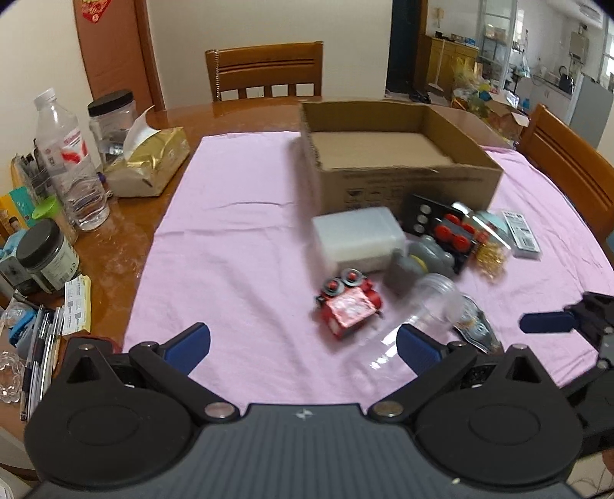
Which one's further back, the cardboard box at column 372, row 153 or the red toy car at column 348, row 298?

the cardboard box

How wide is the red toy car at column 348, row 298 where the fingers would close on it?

2.1 inches

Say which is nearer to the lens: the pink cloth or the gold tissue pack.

the pink cloth

